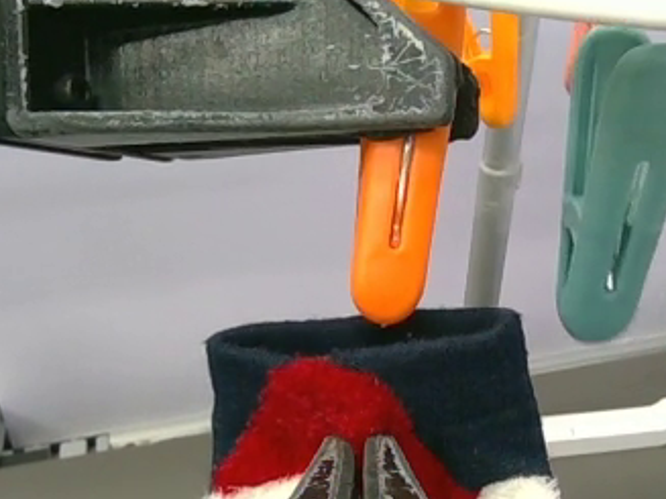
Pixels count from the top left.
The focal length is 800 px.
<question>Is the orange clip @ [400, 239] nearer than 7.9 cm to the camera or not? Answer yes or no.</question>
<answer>No.</answer>
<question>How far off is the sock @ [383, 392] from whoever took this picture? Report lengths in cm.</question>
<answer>14.0 cm from the camera.</answer>
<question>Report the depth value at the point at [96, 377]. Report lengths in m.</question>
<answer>Its depth is about 0.705 m.</answer>
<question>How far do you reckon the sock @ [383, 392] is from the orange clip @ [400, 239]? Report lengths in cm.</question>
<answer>Just about 2.9 cm.</answer>
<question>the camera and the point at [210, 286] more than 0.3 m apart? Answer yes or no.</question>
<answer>Yes.</answer>
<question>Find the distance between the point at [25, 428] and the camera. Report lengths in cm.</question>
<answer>Depth: 71.2 cm.</answer>
